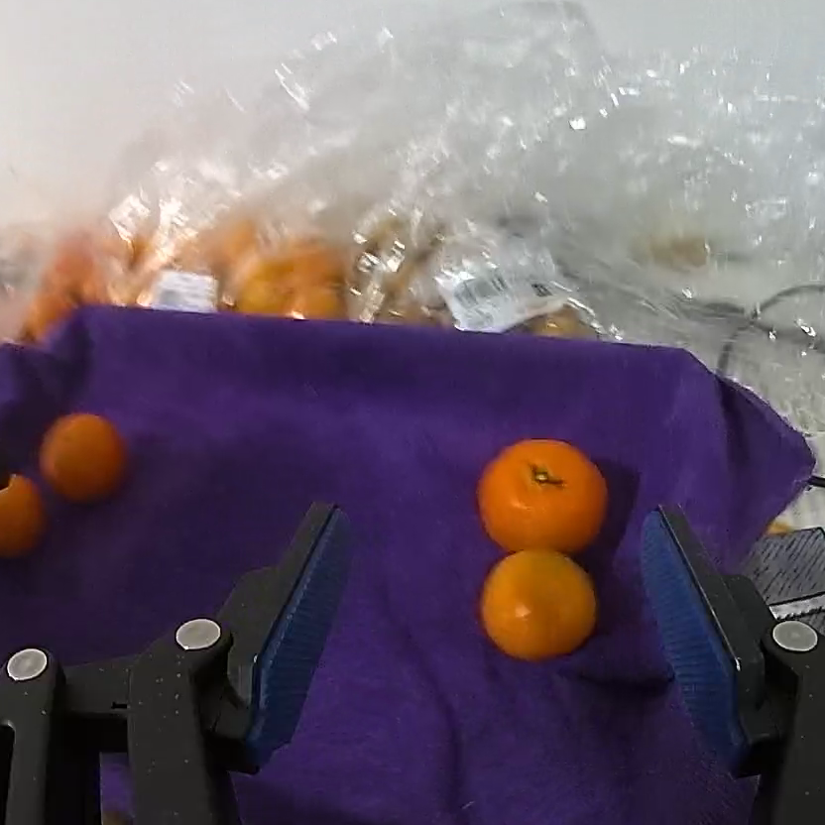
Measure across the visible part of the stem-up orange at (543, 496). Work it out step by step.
True size ~ 4.3 cm
Edges: (477, 494), (607, 499)
Apparent size = sqrt((607 - 477)**2 + (499 - 494)**2) = 130 px
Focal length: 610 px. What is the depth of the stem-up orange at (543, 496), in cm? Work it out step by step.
Depth = focal length * true size / apparent size = 610 * 4.3 / 130 = 20.2 cm
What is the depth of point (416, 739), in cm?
15.5
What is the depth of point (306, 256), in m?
0.321
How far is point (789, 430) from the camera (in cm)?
21.7
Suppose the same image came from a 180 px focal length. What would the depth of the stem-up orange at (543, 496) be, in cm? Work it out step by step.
Depth = focal length * true size / apparent size = 180 * 4.3 / 130 = 6.0 cm
